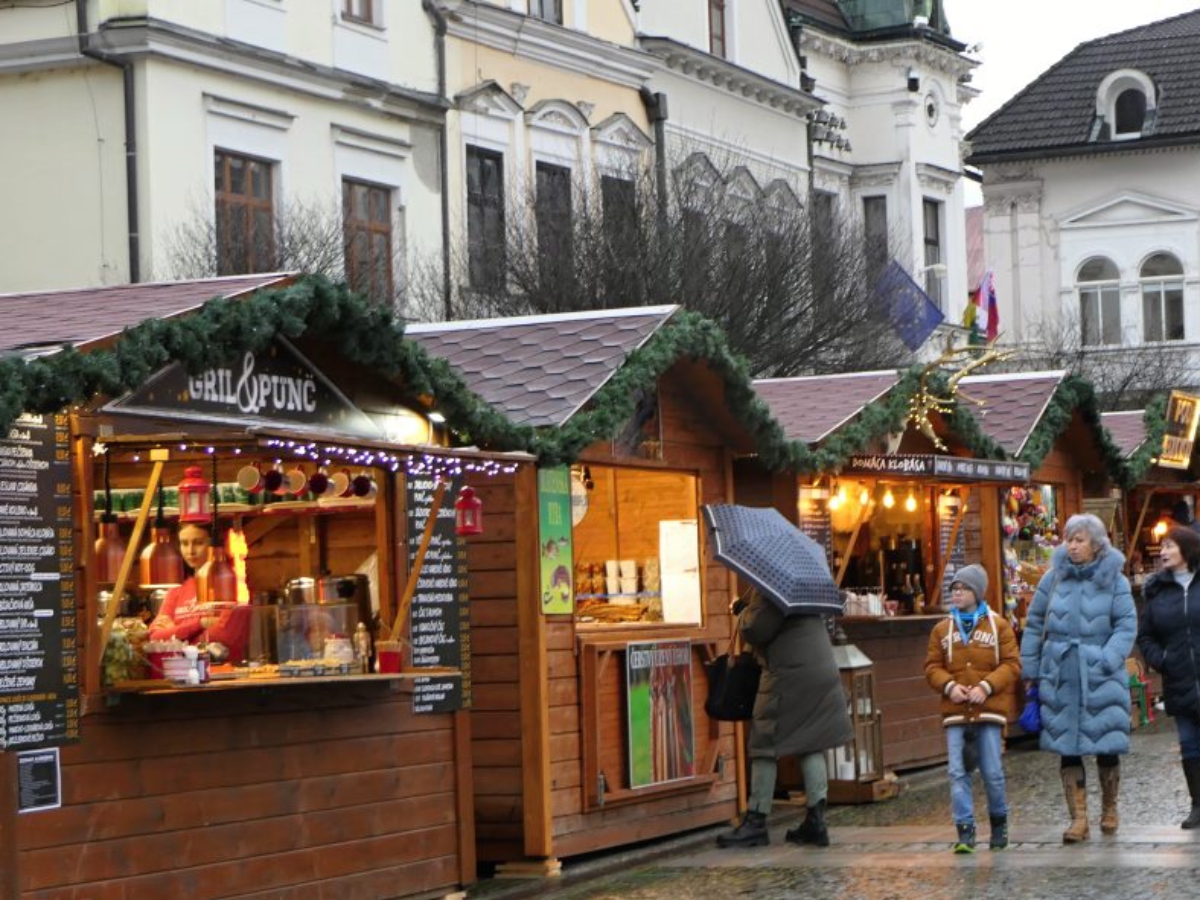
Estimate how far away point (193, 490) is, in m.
11.402
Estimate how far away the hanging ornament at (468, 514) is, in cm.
1315.6
